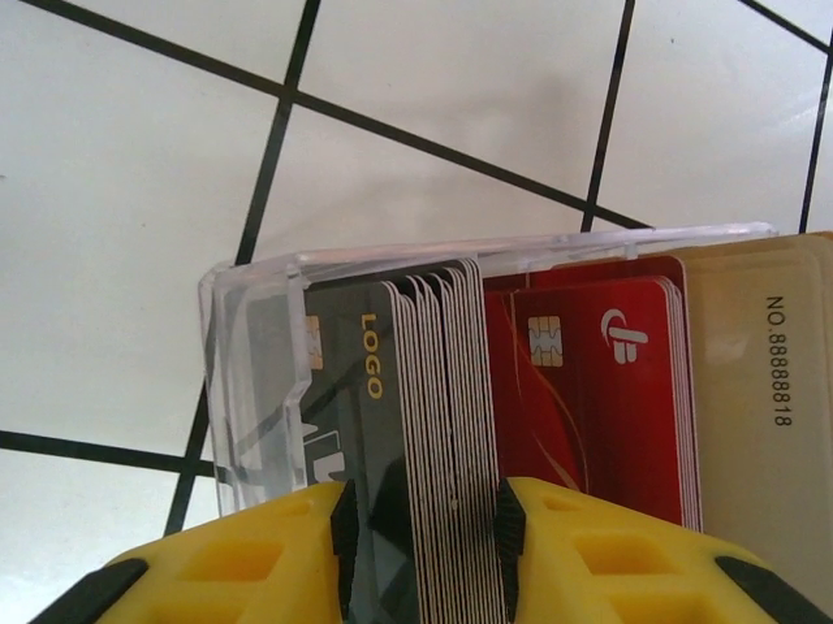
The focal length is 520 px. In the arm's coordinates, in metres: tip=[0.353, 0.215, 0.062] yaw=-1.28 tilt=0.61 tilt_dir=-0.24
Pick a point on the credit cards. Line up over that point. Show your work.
Credit cards: at (436, 390)
Where the gripper would land: (427, 507)
Offset right in the image ≈ 0.001 m
Offset up in the image ≈ 0.021 m
Image right, in the arm's axes = (cos(yaw), sin(yaw)) = (cos(-1.28), sin(-1.28)) = (0.287, -0.958)
Image up, in the arm's axes = (-sin(yaw), cos(yaw)) = (0.958, 0.287)
Move = offset right × image right + offset up × image up = 0.001 × (0.287, -0.958) + 0.021 × (0.958, 0.287) = (0.020, 0.005) m
Target = tip + move = (0.353, 0.215) + (0.020, 0.005) = (0.373, 0.220) m
Length of the move = √(0.020² + 0.005²) = 0.021 m
Already lined up (within 0.02 m)? 0.021 ≥ 0.02, so no
